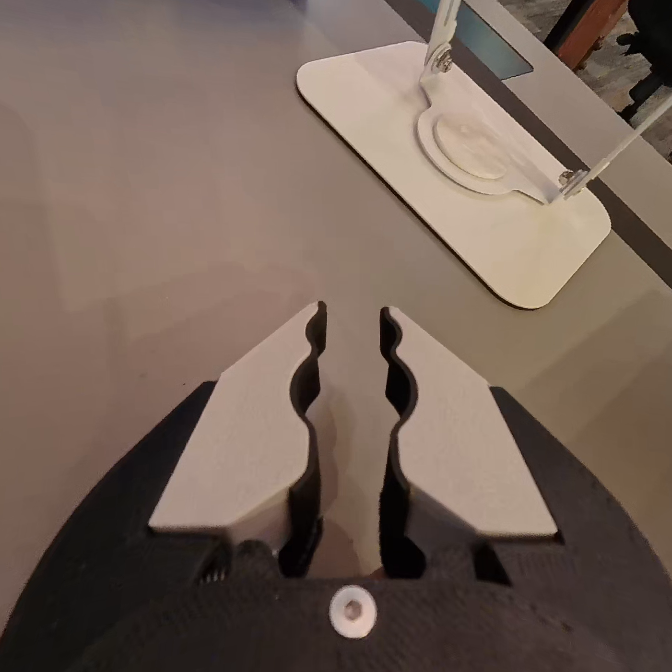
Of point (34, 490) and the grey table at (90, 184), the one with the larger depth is the grey table at (90, 184).
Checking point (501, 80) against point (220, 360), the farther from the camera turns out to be point (501, 80).
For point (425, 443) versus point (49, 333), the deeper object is point (49, 333).
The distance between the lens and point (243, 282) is 18.3 centimetres.
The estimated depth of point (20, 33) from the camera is 21.1 centimetres.
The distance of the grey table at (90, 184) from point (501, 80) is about 36.1 centimetres.
